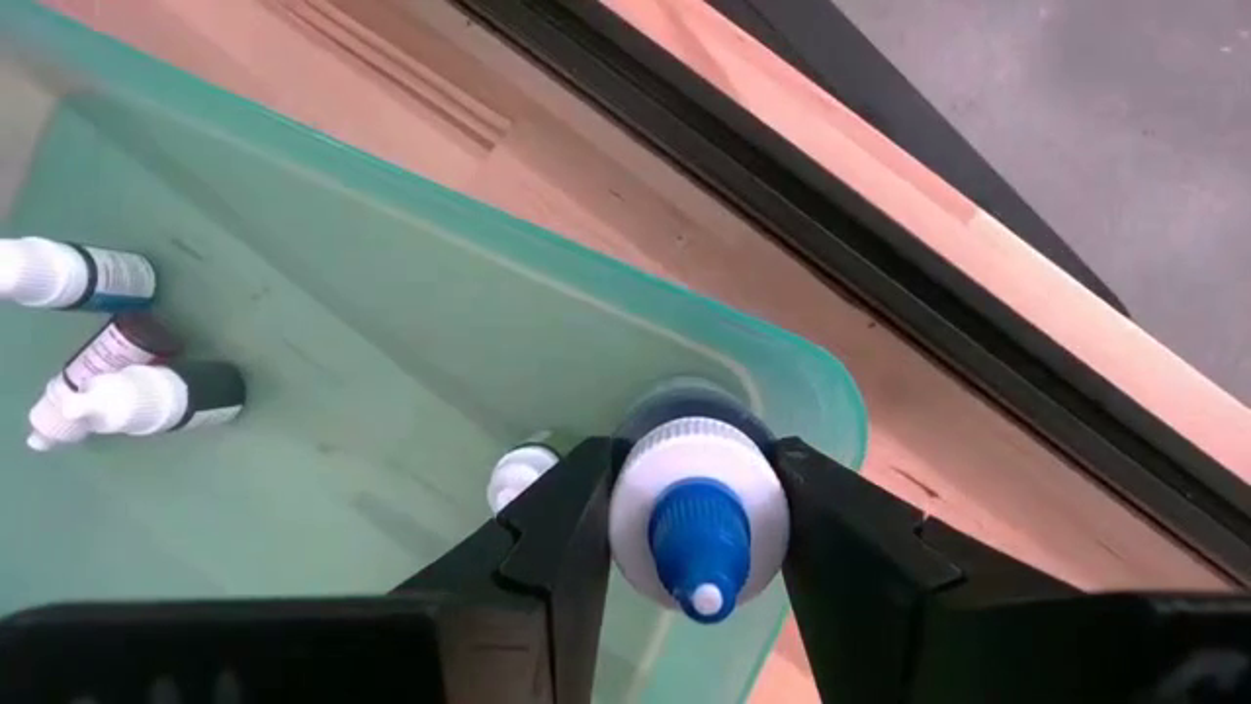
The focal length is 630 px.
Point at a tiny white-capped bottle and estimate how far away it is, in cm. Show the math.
Pixel: (59, 274)
Endpoints: (75, 308), (79, 245)
Apparent size = √((79 − 75)² + (308 − 245)²) = 63 px
Real size ≈ 1.7 cm
Depth = focal length × real size ÷ apparent size = 630 × 1.7 ÷ 63 = 17.0 cm
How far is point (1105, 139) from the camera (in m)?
0.919
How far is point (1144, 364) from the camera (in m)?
0.170
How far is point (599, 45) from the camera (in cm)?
16.9
